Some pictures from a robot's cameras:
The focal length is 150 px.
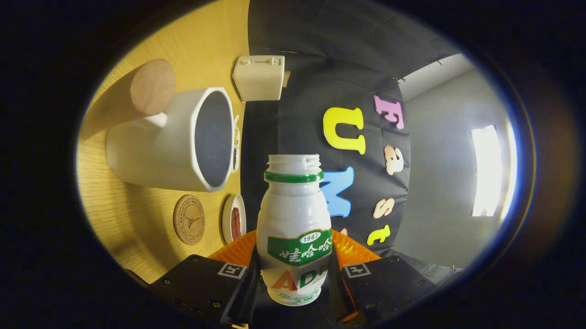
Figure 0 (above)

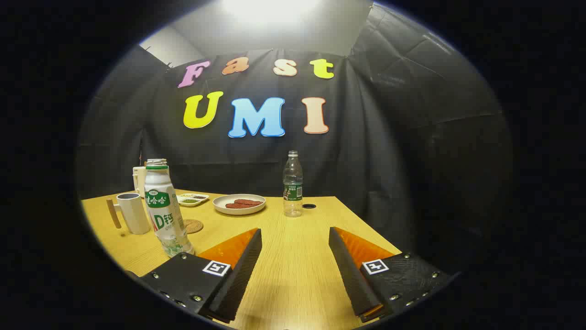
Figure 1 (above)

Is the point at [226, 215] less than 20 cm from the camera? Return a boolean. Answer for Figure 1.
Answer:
False
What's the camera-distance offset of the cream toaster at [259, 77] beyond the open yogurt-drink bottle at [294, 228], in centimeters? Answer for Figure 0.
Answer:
26.5
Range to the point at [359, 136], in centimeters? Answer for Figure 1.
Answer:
82.4
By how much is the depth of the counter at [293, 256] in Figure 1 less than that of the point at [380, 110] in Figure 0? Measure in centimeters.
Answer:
73.2
